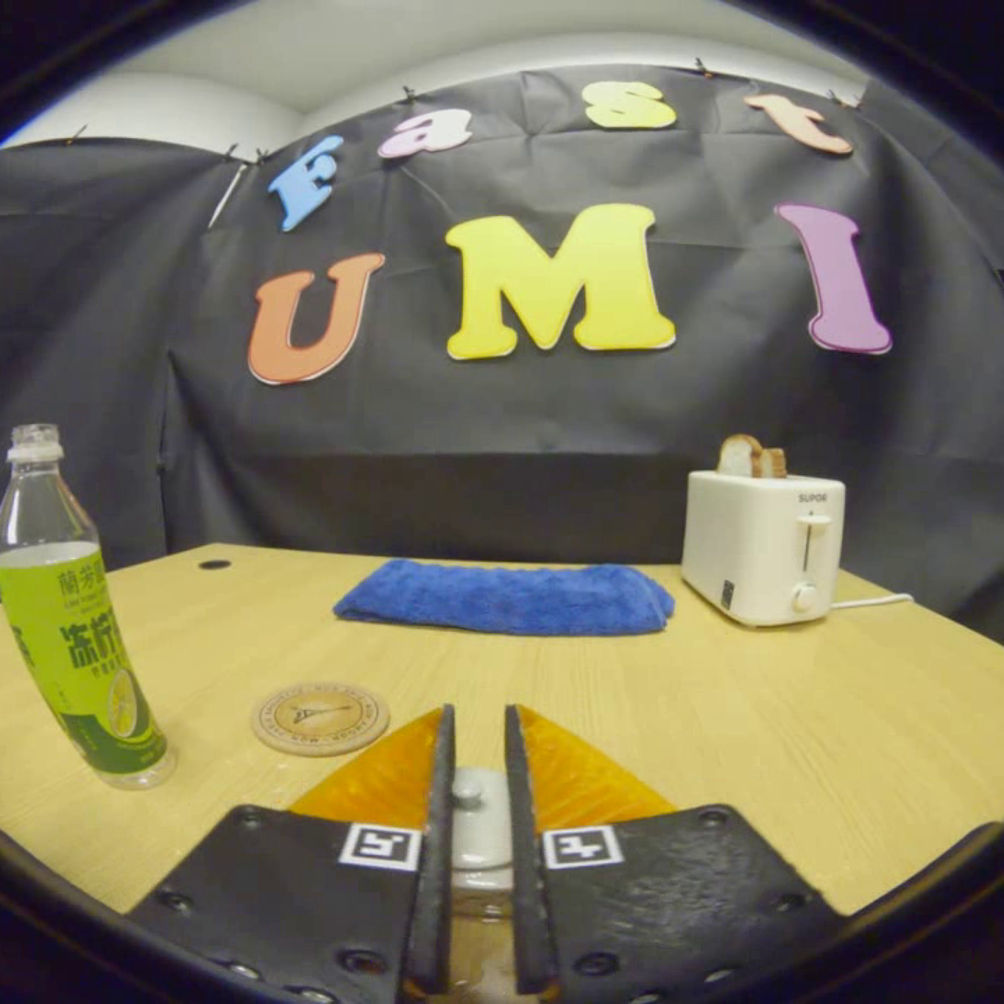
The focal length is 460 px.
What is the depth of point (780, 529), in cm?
38.5
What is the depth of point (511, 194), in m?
0.605
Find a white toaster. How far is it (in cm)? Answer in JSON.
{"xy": [763, 520], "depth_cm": 39.4}
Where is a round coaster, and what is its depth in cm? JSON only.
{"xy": [317, 720], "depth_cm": 27.0}
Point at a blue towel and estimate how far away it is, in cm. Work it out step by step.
Position in the image: (509, 601)
Edge pixels: (348, 594), (674, 602)
Size in pixels = sqrt((674 - 348)^2 + (602 - 594)^2) = 326 px
True size: about 37.2 cm
Depth = focal length * true size / size in pixels = 460 * 37.2 / 326 = 52.5 cm
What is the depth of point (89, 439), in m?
0.679
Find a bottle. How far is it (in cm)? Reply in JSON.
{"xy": [119, 729], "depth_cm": 16.4}
